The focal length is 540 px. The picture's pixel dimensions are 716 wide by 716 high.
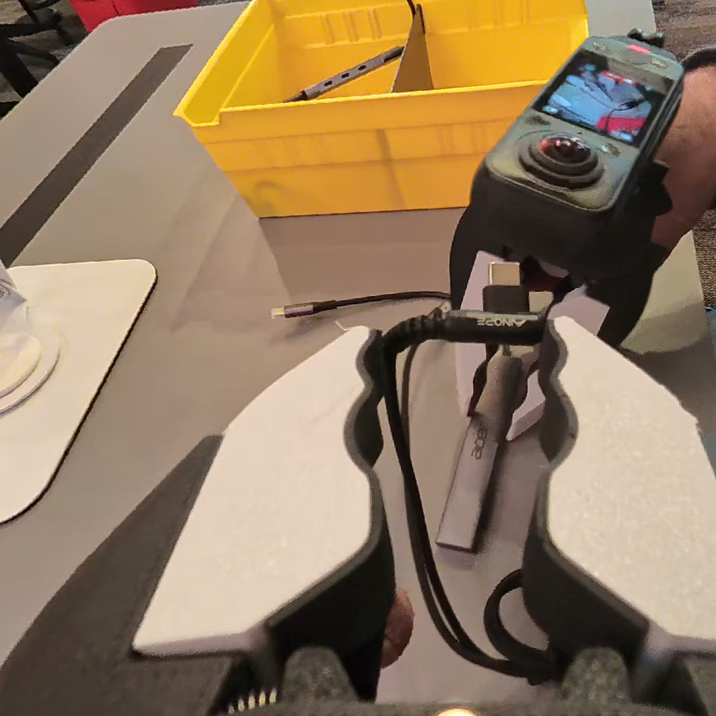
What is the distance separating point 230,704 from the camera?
0.062m

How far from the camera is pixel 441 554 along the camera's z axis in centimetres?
27.5

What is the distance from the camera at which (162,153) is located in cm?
61.2

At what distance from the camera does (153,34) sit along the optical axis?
819 millimetres

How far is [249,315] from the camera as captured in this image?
0.426m

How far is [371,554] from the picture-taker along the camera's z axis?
0.072 meters

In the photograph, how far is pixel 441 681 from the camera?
240 mm

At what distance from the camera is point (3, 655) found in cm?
32.1
